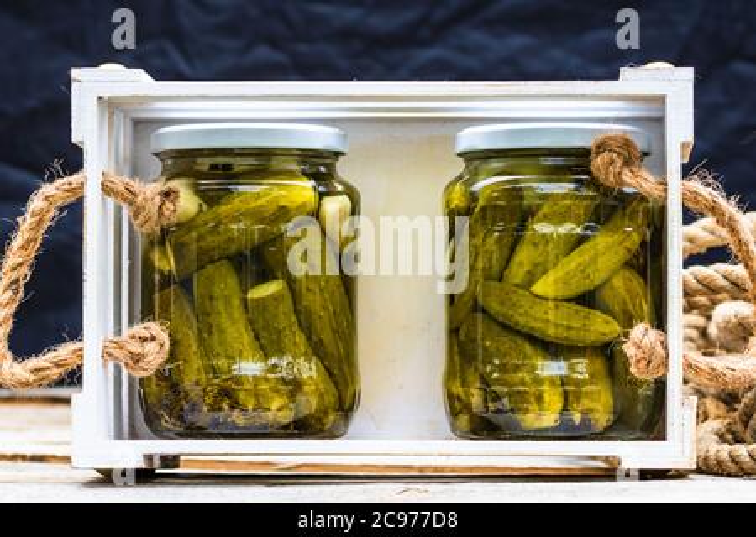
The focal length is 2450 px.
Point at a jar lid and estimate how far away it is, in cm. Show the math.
Pixel: (249, 136)
Endpoints: (152, 136), (345, 136)
Apparent size = 345 - 152 = 193 px
Actual size: about 8.4 cm
Depth = focal length * actual size / apparent size = 2450 * 8.4 / 193 = 106.6 cm
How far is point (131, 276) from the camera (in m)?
1.116
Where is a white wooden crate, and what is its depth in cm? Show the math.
Pixel: (385, 306)
Endpoints: (88, 255), (677, 260)
Apparent size = sqrt((677 - 88)^2 + (260 - 255)^2) = 589 px
Actual size: about 26.7 cm
Depth = focal length * actual size / apparent size = 2450 * 26.7 / 589 = 111.1 cm
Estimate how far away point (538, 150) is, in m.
1.069
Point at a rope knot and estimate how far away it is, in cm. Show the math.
Pixel: (143, 202)
Endpoints: (103, 178), (175, 218)
Apparent size = sqrt((175 - 103)^2 + (218 - 178)^2) = 82 px
Actual size: about 3.6 cm
Depth = focal length * actual size / apparent size = 2450 * 3.6 / 82 = 107.6 cm
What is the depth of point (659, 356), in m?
1.042
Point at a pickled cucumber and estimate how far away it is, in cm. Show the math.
Pixel: (320, 306)
Endpoints: (293, 237), (355, 403)
Apparent size = sqrt((355 - 293)^2 + (403 - 237)^2) = 177 px
Actual size: about 7.8 cm
Depth = focal length * actual size / apparent size = 2450 * 7.8 / 177 = 108.0 cm
